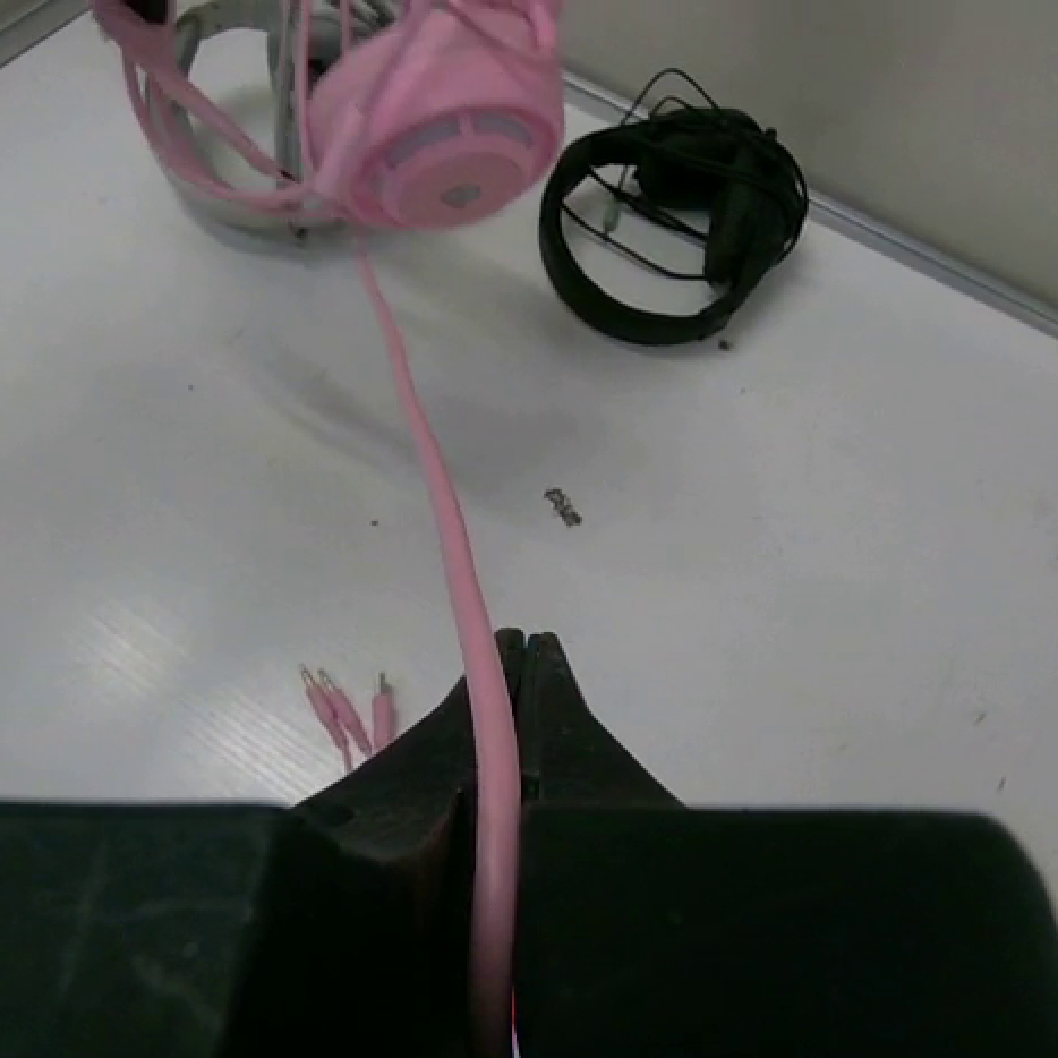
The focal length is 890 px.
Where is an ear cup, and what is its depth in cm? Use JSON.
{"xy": [465, 123], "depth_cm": 33.7}
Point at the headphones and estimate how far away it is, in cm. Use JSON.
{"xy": [698, 159], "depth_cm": 57.7}
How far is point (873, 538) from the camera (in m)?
0.538
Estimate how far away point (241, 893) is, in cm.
3.2
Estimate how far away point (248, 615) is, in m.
0.483
